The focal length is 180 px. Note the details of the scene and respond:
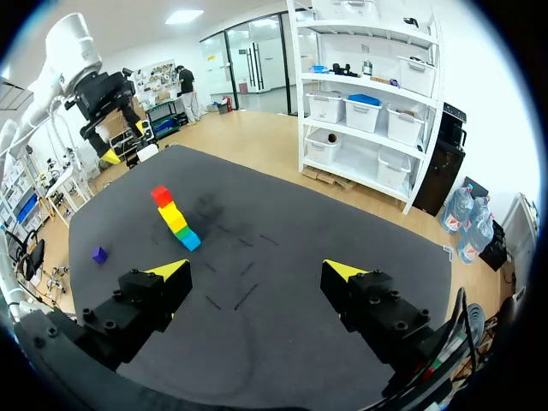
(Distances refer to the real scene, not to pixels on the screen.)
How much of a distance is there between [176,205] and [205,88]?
4928mm

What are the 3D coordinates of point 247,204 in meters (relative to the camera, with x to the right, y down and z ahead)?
(-0.035, 0.011, 0.439)

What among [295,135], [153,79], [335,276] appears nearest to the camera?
[335,276]

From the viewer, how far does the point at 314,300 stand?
0.248 metres

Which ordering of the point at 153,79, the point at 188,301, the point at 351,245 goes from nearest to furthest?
the point at 188,301 → the point at 351,245 → the point at 153,79

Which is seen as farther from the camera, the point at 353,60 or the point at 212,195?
the point at 353,60

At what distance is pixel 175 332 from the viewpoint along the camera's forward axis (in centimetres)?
21.4

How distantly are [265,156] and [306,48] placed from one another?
1.365 m

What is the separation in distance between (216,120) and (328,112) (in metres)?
3.101

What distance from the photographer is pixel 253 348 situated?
19.9 centimetres

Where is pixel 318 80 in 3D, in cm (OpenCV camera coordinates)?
(55.2, -118.1, 145.9)

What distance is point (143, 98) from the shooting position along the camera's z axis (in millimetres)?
3105

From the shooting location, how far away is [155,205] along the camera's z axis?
47.3 cm

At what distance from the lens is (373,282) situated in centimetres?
6.4

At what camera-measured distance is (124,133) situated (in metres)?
2.764

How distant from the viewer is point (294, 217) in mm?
389

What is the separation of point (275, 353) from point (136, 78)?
485.9cm

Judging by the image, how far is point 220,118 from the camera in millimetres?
3746

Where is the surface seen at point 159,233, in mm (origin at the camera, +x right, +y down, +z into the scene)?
(-251, 83, 388)

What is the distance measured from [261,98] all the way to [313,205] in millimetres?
3905

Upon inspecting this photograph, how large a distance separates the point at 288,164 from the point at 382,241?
1690 mm

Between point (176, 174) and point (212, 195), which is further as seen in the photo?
point (176, 174)

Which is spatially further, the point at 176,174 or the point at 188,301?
the point at 176,174
